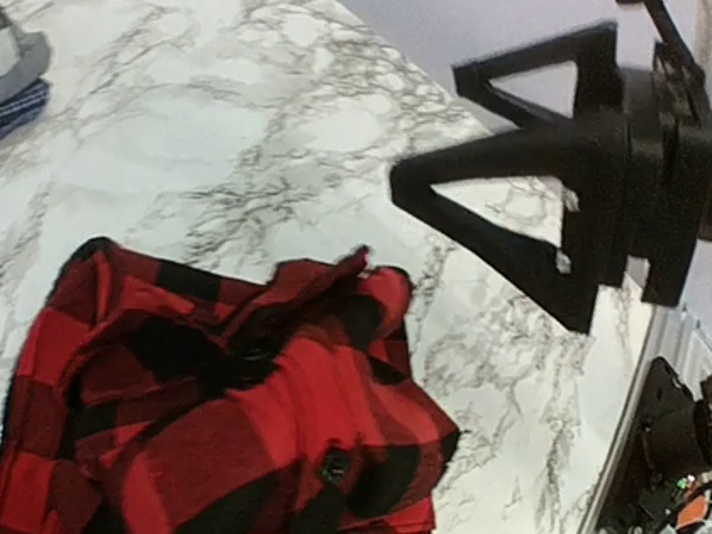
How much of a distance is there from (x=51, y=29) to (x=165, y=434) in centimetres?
36.3

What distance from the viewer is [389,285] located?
259 millimetres

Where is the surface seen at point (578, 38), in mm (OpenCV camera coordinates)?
(96, -99, 221)

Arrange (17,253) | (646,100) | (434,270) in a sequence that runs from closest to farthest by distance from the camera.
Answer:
1. (646,100)
2. (17,253)
3. (434,270)

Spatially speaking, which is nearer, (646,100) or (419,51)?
(646,100)

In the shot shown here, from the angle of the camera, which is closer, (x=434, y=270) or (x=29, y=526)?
(x=29, y=526)

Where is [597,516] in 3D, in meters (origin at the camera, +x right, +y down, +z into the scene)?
(0.190, 0.190, 0.389)

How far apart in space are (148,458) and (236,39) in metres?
0.39

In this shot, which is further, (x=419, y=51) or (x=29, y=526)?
(x=419, y=51)

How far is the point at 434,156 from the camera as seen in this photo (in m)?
0.17

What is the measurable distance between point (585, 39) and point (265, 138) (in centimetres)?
25.6

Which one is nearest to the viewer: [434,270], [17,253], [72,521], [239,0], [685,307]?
[72,521]

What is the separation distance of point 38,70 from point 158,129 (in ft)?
0.31

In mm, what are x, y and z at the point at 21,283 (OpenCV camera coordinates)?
(-189, 8, 285)

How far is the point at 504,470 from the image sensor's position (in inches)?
14.56

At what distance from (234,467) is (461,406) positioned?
24.8cm

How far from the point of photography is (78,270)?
29.4 cm

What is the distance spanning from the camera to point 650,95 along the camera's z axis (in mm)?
149

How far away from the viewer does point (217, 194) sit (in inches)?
14.68

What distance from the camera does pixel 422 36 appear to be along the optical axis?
0.59 meters

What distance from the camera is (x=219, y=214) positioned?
1.200 feet

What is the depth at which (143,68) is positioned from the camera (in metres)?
0.40

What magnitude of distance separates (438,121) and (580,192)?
0.39 metres
